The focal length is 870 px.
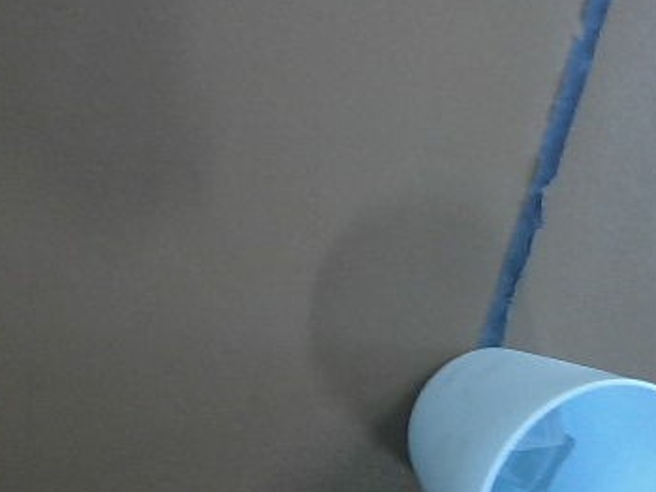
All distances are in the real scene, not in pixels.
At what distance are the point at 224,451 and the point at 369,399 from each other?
5.0 cm

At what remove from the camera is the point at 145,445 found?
0.936ft

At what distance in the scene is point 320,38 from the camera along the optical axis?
281 millimetres

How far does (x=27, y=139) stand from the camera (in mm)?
265

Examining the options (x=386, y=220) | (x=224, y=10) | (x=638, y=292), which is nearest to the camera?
(x=224, y=10)

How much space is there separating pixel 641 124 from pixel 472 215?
0.247ft

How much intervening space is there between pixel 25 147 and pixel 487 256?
153mm

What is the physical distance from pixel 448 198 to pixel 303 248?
5.3cm

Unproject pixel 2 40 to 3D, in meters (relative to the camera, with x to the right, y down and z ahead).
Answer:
(-0.092, -0.059, 0.260)

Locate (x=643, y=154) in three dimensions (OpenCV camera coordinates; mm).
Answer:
(118, -34, 315)

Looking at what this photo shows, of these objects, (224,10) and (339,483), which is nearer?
(224,10)

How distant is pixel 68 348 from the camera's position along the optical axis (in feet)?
0.905

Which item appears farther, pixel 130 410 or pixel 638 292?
pixel 638 292

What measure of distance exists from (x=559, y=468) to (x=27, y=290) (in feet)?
0.593

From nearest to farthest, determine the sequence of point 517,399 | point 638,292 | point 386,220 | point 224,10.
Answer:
point 517,399
point 224,10
point 386,220
point 638,292

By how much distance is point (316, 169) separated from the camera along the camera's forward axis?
28.6 cm

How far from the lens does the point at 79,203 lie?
27.1cm

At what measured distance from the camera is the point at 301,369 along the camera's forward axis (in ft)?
0.965

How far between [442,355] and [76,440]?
0.397 feet

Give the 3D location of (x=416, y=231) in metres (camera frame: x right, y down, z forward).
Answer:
(0.030, -0.005, 0.297)

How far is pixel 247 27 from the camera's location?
275mm

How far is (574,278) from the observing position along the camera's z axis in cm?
31.5

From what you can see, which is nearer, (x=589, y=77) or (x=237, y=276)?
(x=237, y=276)
